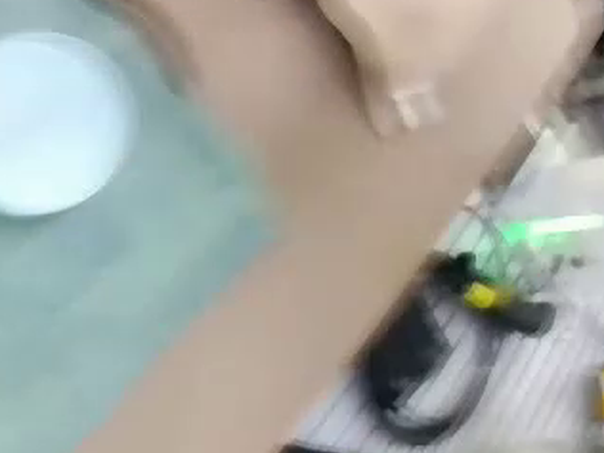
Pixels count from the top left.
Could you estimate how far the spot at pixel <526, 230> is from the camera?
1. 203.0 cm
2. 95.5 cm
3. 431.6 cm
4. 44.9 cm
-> 2.
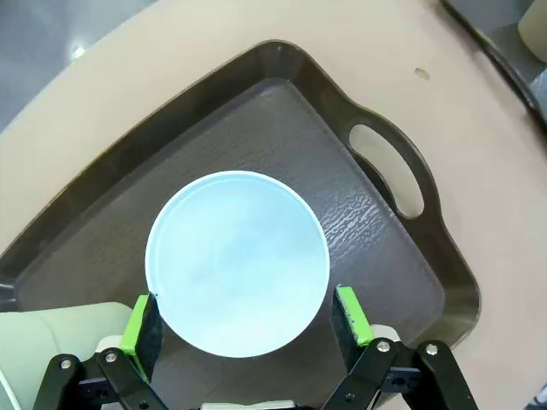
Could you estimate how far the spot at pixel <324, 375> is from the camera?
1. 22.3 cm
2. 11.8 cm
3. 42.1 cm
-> 1.
